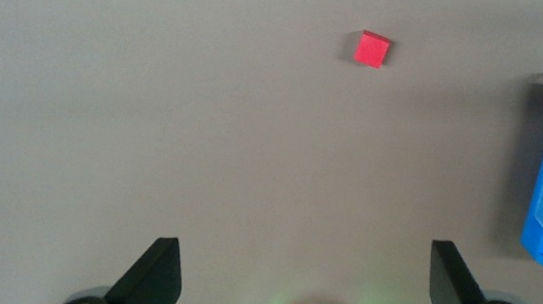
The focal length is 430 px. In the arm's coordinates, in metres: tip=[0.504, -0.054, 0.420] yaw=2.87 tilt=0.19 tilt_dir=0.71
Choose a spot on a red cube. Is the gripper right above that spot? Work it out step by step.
Red cube: pixel (372, 47)
Going straight down, the gripper lands at: (358, 75)
Gap right in the image ≈ 0.019 m
Gap up in the image ≈ 0.041 m
Image right, in the arm's axes = (cos(yaw), sin(yaw)) = (cos(2.87), sin(2.87)) = (-0.963, 0.268)
Image up, in the arm's axes = (-sin(yaw), cos(yaw)) = (-0.268, -0.963)
Move = gap right × image right + gap up × image up = 0.019 × (-0.963, 0.268) + 0.041 × (-0.268, -0.963) = (-0.029, -0.034) m
Target = tip + move = (0.504, -0.054) + (-0.029, -0.034) = (0.475, -0.088) m
Distance to move = √((-0.029)² + (-0.034)²) = 0.045 m
Lined up (within 0.02 m)? 0.045 ≥ 0.02, so no
